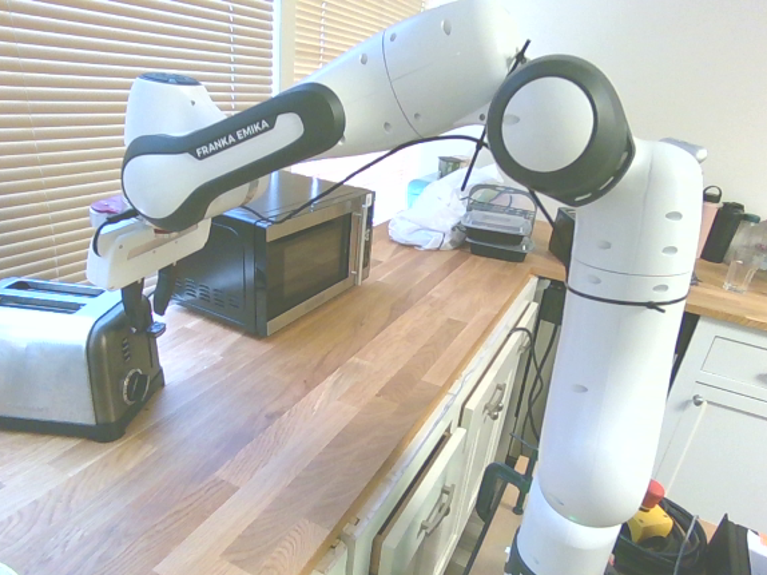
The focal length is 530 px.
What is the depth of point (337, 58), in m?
0.496
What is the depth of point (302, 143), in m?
0.489
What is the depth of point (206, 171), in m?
0.516
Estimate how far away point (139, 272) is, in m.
0.693
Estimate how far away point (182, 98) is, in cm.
59.6
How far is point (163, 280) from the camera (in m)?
0.781
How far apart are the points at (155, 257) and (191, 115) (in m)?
0.205
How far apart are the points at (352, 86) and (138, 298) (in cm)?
44.2
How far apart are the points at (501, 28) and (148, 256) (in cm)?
51.2
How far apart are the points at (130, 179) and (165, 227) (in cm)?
5.7
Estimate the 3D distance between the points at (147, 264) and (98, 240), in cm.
8.8
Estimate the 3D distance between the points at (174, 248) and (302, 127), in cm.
35.3
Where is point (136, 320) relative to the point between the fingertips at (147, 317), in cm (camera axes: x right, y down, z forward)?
0.3, 0.4, -3.9
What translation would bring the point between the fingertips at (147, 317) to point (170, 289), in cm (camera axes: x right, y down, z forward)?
3.2, -4.2, 0.4
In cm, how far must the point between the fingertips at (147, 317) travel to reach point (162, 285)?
5.4
